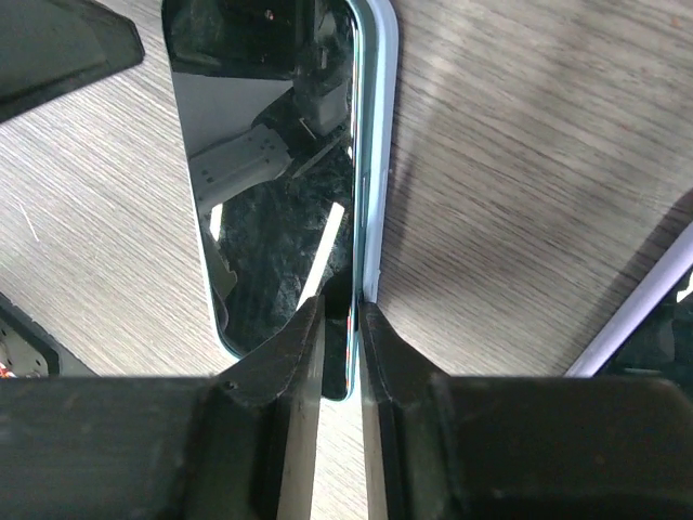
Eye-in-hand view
Distance from the fingertips to the phone near (285, 83): 3.0 inches.
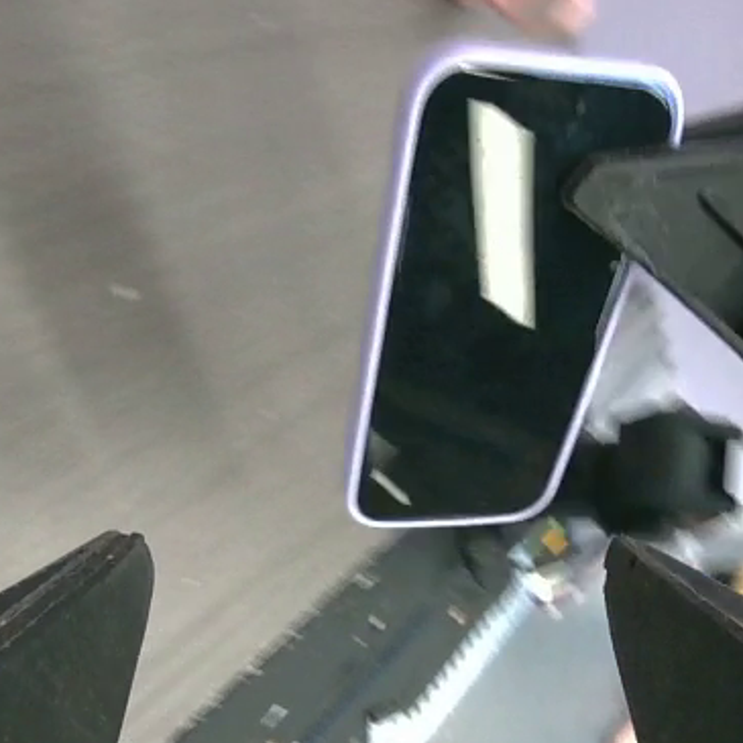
Distance from the fingertips to the lilac-cased phone: 4.6 inches.
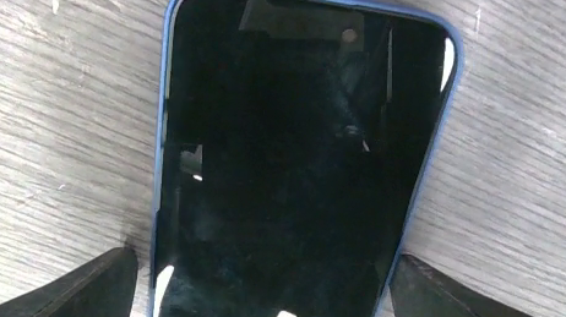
Distance from the fingertips to the phone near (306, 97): 2.2 inches.
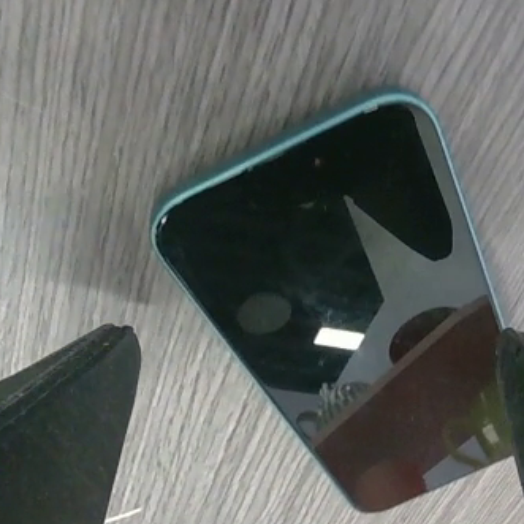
Distance from the fingertips to the phone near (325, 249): 1.0 inches.
